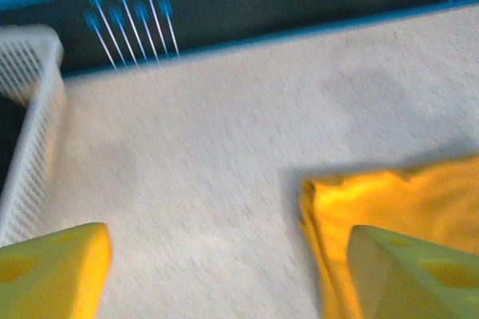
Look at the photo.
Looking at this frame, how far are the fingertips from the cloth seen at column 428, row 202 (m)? 0.355 metres
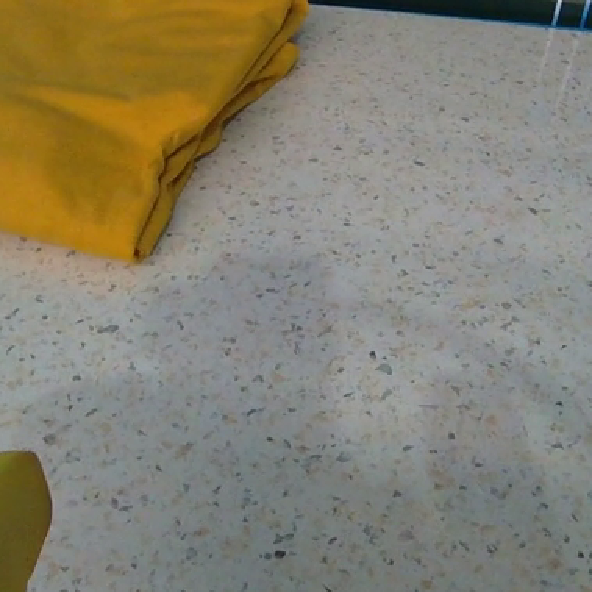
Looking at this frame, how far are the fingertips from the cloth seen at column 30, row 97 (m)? 0.253 metres
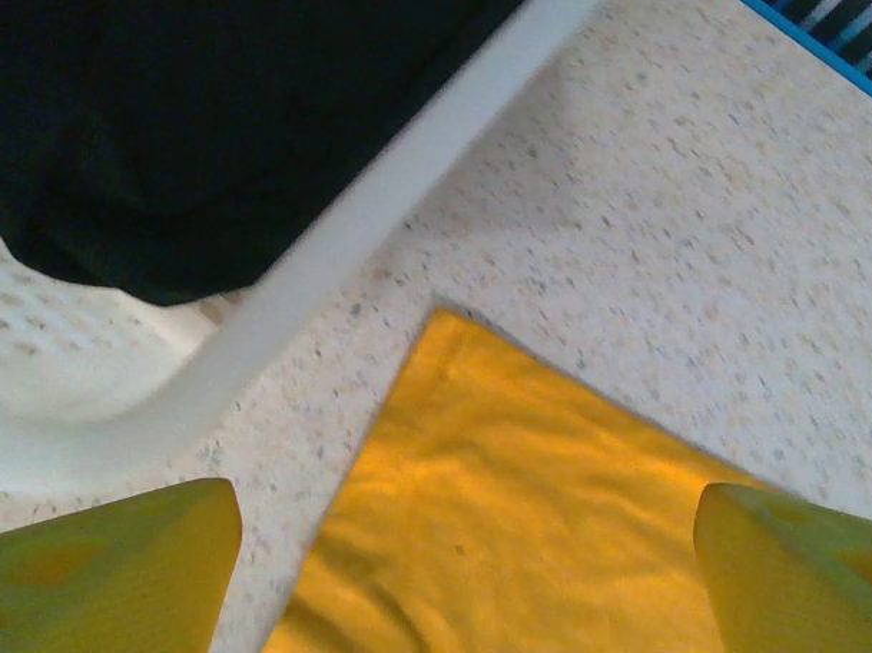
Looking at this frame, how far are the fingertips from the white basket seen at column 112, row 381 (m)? 0.171 metres
